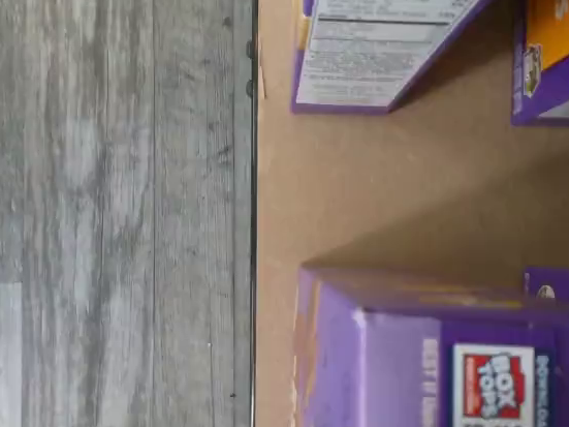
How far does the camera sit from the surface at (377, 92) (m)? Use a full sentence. Looking through the camera, the surface at (377, 92) is about 0.254 m away.
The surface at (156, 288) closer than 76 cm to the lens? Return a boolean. True
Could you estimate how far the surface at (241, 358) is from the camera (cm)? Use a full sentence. The depth of the surface at (241, 358) is 36.3 cm.
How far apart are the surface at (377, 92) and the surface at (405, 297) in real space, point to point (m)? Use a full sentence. Going straight from the surface at (377, 92) to the surface at (405, 297) covers 0.144 m.
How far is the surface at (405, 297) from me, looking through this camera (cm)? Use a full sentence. Looking through the camera, the surface at (405, 297) is about 12.7 cm away.
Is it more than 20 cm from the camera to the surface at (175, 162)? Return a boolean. True
